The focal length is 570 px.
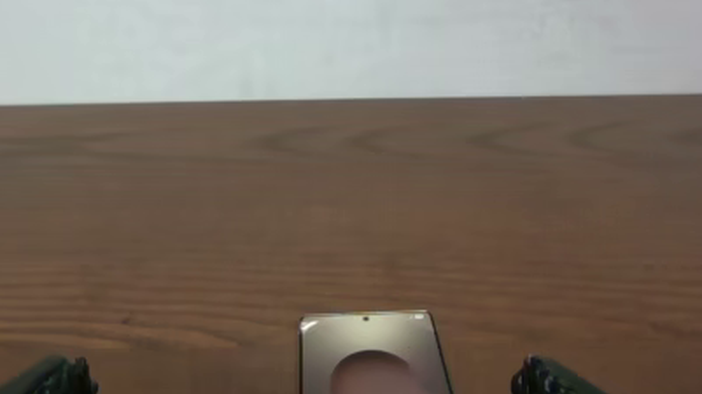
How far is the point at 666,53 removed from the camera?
64.1 cm

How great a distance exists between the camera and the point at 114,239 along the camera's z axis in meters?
0.40

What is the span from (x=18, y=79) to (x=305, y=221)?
39.4 centimetres

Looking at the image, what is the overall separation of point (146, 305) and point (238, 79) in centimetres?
32.7

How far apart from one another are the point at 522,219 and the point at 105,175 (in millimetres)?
346

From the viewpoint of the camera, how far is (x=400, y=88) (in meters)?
0.63

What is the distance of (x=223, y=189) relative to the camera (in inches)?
18.39

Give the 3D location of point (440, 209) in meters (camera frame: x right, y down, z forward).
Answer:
(0.068, 0.009, 0.451)

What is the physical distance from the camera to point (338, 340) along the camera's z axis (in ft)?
1.08

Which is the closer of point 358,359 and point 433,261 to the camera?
point 358,359

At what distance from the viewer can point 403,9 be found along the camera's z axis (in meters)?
0.59

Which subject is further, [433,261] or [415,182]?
[415,182]

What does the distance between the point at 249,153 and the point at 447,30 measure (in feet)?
0.82

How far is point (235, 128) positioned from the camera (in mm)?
565

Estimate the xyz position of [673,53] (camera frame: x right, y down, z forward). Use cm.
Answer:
(34.7, -15.6, 64.1)

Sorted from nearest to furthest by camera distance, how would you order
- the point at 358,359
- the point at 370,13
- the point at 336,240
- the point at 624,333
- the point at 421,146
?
the point at 358,359
the point at 624,333
the point at 336,240
the point at 421,146
the point at 370,13

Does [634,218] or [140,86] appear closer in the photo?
[634,218]

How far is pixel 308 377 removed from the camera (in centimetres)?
30.8

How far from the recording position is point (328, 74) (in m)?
0.62

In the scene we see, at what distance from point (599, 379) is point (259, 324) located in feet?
0.62

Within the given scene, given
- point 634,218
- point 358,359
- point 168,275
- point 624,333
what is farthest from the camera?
point 634,218

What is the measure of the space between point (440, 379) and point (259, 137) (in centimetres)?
31.3

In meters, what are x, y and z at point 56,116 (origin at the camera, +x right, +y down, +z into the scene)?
(-0.315, -0.086, 0.581)
